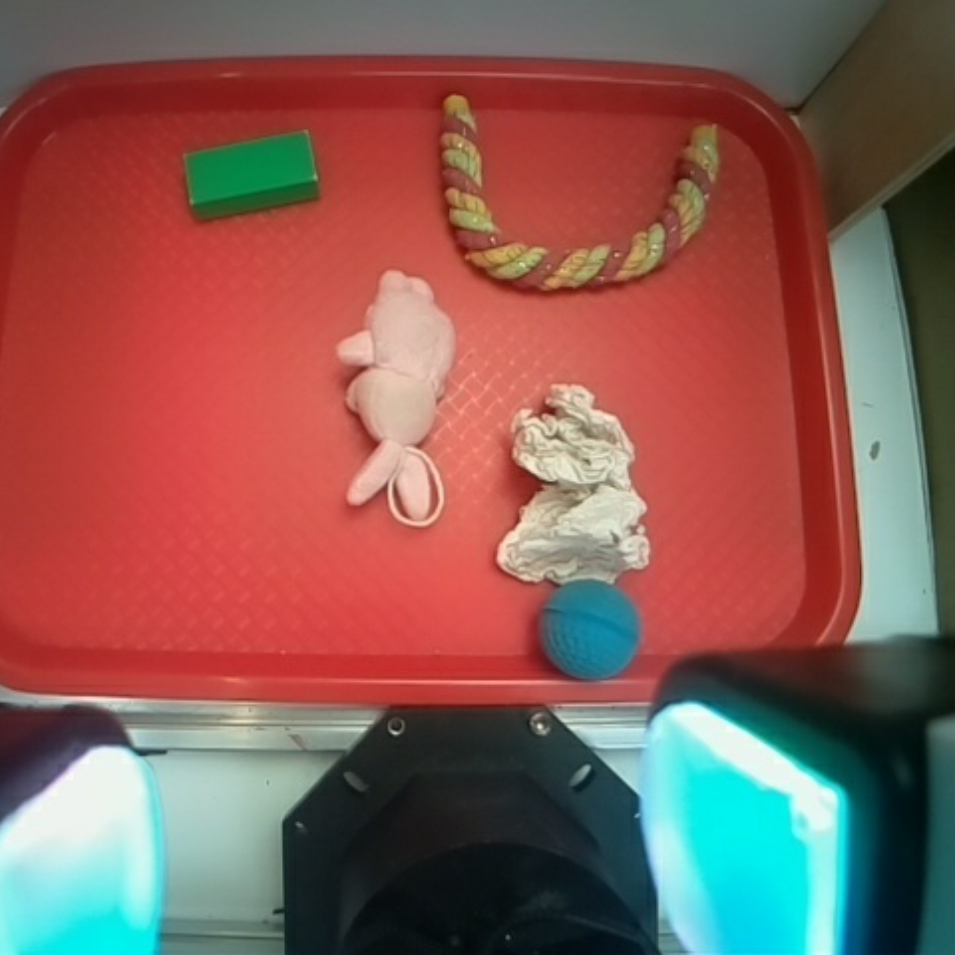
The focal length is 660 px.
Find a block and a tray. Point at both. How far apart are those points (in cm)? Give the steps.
Block: pixel (249, 172), depth ≈ 30.1 cm
Tray: pixel (104, 498), depth ≈ 29.1 cm
Offset across the image ≈ 16.4 cm
Depth offset = 30.1 − 29.1 = 1.0 cm
Total distance = √(offset across the image² + depth offset²) = √(16.4² + 1.0²) = 16.4 cm
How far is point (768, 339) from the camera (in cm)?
30.9
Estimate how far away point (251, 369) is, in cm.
29.9
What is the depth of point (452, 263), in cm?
30.7
